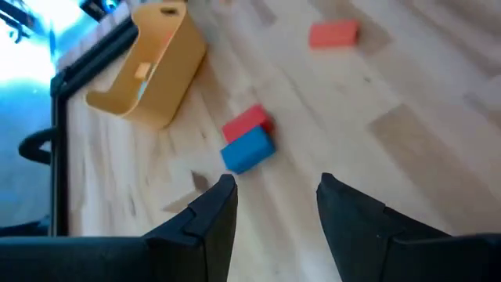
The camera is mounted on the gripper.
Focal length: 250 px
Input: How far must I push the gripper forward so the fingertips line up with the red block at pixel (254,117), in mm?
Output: 211 mm
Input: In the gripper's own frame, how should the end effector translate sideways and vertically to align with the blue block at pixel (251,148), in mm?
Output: 12 mm to the left, 53 mm down
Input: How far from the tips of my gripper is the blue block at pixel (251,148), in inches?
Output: 7.6 in
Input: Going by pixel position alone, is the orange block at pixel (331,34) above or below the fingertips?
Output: above
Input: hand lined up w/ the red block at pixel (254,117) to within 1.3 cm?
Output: nope
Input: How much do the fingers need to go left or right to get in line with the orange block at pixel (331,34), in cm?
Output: 9.1 cm to the right
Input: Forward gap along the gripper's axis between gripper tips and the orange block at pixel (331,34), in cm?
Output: 26.0 cm
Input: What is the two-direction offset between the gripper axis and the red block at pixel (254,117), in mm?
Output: 8 mm to the left, 22 mm down
